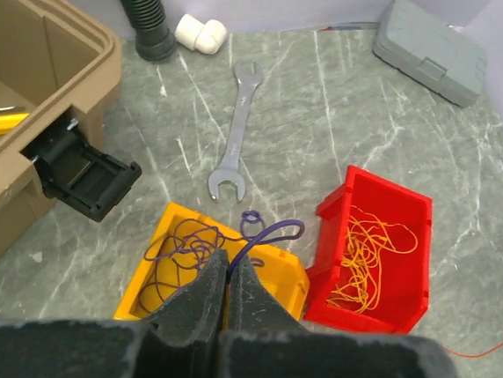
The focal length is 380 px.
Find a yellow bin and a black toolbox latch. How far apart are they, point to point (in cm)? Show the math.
Yellow bin: at (282, 277), depth ~ 41.1 cm
Black toolbox latch: at (88, 180), depth ~ 29.3 cm
Gap in the image plane ~ 18.6 cm
Depth gap = 41.1 - 29.3 = 11.8 cm
Straight-line distance = sqrt(gap in the image plane**2 + depth gap**2) = sqrt(18.6**2 + 11.8**2) = 22.0 cm
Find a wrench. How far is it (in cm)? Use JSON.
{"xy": [226, 174], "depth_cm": 47.3}
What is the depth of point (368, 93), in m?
0.610
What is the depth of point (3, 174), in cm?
23.5
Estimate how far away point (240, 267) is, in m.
0.121
